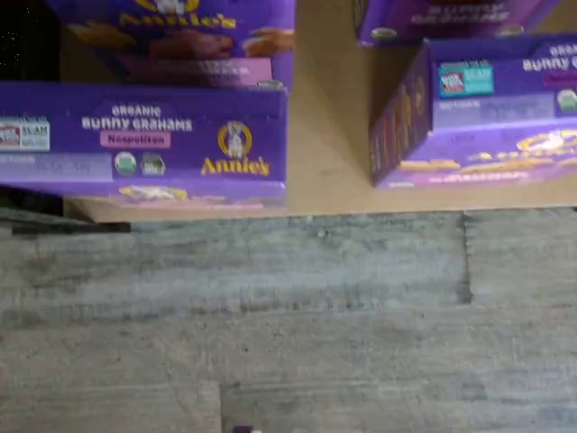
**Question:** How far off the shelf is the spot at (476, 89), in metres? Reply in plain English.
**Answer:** Measured up from the shelf, the spot at (476, 89) is at 0.203 meters.

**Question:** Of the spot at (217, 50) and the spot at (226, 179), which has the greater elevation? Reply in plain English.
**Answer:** Of the spot at (217, 50) and the spot at (226, 179), the spot at (226, 179) is higher.

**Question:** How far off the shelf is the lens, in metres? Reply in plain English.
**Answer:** The camera is 0.452 meters above the shelf.

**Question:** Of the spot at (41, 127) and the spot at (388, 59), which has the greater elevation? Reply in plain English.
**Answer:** The one that's higher is the spot at (41, 127).

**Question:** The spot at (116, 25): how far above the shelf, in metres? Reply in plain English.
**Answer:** Measured up from the shelf, the spot at (116, 25) is at 0.135 meters.

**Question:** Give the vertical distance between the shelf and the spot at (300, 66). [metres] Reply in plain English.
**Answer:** Measured up from the shelf, the spot at (300, 66) is at 0.000 meters.

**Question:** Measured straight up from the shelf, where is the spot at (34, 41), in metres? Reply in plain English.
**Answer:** Measured up from the shelf, the spot at (34, 41) is at 0.036 meters.

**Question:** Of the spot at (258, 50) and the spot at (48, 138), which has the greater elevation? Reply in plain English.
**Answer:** Of the spot at (258, 50) and the spot at (48, 138), the spot at (48, 138) is higher.

